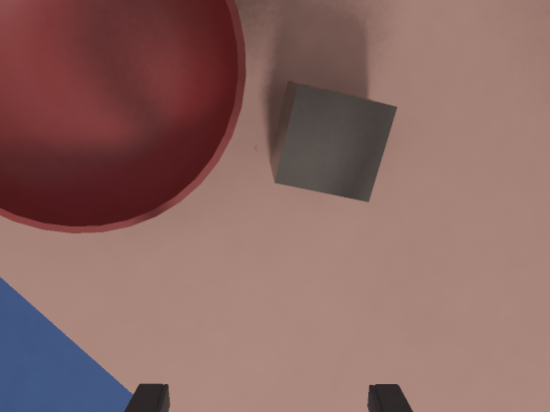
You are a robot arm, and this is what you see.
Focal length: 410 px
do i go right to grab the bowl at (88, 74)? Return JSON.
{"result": false}
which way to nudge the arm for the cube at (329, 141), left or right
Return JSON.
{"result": "right"}
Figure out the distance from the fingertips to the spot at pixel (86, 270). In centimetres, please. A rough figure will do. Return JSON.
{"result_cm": 13}
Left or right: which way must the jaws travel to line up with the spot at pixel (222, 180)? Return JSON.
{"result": "left"}
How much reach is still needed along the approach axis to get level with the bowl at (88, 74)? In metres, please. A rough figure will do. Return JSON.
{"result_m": 0.08}
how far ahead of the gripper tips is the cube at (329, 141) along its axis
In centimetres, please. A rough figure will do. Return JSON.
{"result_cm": 5}
